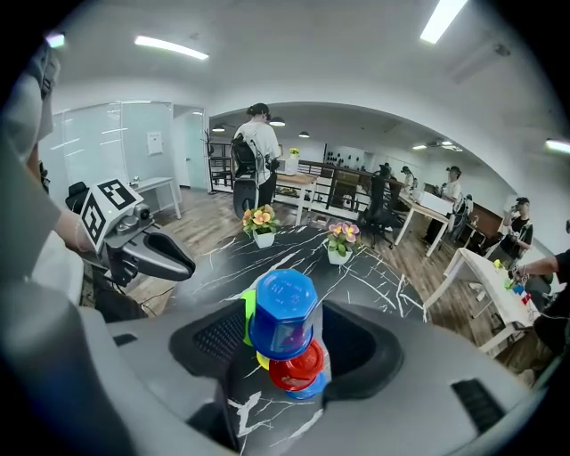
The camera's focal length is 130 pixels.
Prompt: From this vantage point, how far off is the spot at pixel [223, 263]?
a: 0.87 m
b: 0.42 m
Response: b

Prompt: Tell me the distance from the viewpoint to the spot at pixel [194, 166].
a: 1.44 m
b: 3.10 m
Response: b

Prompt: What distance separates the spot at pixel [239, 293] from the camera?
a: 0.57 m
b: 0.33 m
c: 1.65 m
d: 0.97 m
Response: b

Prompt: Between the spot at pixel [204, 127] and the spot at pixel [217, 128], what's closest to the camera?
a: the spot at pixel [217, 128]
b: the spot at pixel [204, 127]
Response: b

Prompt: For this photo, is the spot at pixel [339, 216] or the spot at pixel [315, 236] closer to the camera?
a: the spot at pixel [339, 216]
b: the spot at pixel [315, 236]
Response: b

